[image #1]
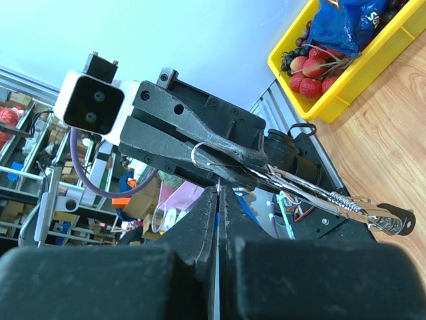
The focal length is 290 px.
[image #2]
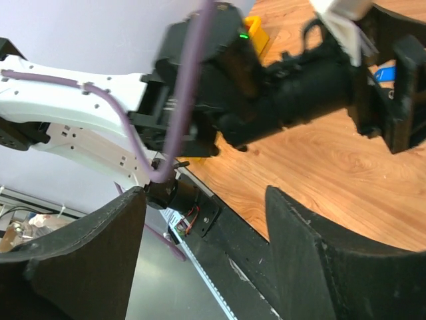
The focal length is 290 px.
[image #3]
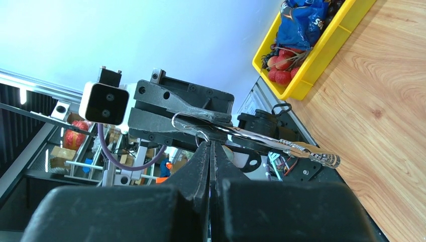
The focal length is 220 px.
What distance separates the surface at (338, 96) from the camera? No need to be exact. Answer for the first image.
roughly 45 centimeters
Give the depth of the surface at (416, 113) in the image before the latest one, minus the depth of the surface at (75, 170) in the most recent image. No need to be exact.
-379 centimeters
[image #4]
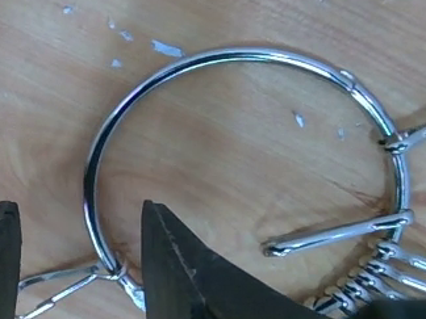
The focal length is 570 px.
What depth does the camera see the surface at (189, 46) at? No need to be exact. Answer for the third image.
roughly 66 centimeters
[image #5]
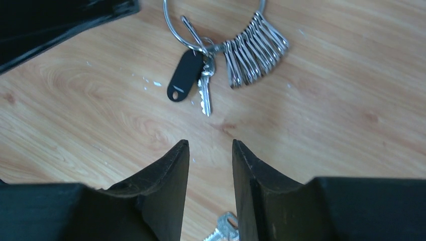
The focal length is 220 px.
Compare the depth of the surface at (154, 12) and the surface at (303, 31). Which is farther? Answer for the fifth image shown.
the surface at (154, 12)
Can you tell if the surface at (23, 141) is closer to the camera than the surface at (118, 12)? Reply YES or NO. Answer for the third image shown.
NO
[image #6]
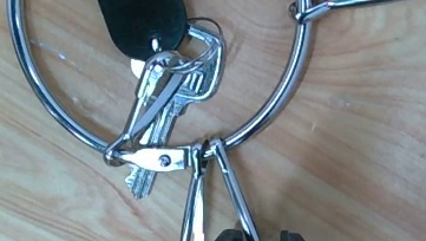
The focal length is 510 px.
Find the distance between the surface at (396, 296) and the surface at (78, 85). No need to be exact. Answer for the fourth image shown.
roughly 11 centimeters
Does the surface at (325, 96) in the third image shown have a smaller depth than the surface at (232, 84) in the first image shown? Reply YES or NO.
YES
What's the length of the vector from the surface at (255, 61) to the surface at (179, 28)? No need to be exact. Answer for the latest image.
roughly 2 centimeters
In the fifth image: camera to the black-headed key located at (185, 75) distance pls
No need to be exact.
roughly 18 centimeters
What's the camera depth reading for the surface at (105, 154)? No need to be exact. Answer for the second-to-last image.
roughly 23 centimeters
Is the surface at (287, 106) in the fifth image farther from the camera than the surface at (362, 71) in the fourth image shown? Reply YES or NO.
YES
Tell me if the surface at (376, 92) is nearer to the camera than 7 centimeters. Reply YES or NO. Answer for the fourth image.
NO
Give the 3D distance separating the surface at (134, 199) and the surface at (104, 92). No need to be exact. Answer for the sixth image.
roughly 3 centimeters
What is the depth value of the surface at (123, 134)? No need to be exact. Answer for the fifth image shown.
roughly 22 centimeters
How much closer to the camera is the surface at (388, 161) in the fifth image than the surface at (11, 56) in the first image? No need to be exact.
44 centimeters
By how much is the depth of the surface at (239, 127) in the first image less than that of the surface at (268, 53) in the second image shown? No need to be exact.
44 centimeters
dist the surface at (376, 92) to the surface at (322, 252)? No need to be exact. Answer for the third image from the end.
roughly 5 centimeters
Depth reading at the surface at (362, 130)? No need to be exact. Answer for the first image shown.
roughly 44 centimeters
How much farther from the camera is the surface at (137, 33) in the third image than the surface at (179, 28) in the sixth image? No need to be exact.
48 centimeters
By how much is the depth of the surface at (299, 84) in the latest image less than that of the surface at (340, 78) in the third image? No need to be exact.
30 centimeters
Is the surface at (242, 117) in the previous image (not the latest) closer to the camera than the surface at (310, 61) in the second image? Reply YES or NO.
YES
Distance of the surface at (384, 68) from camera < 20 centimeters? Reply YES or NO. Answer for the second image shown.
NO
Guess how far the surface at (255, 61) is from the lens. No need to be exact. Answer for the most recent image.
roughly 14 centimeters
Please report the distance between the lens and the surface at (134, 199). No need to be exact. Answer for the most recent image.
roughly 16 centimeters
